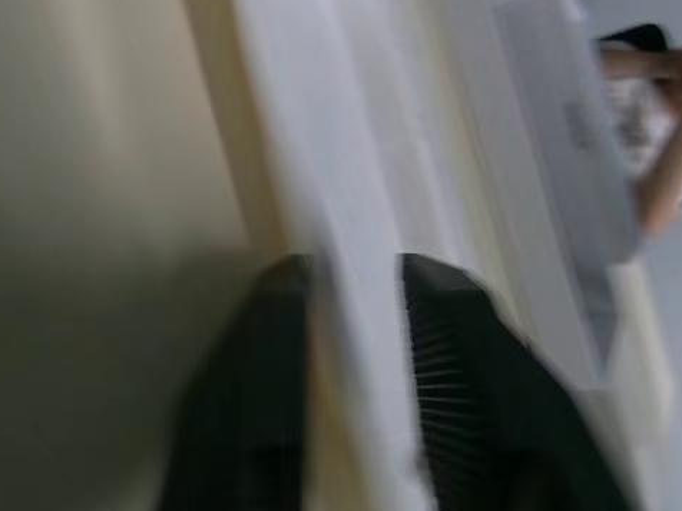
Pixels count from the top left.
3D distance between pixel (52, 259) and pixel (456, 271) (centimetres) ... 6.2
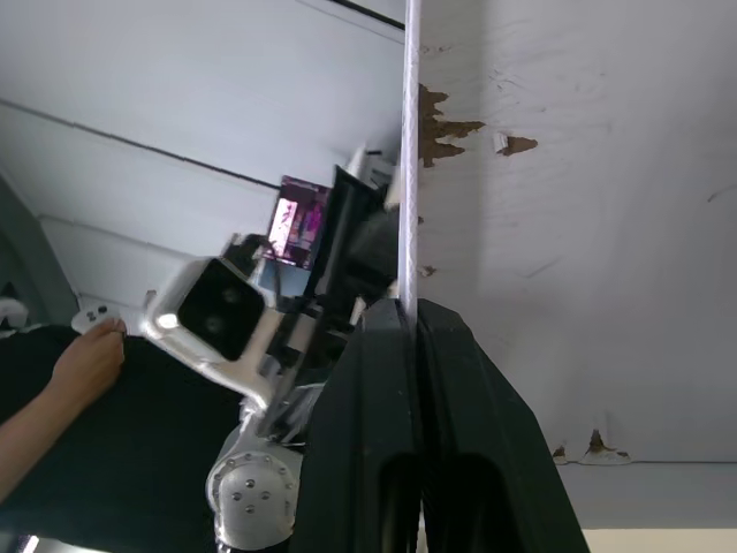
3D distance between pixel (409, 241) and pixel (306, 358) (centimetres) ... 13.6
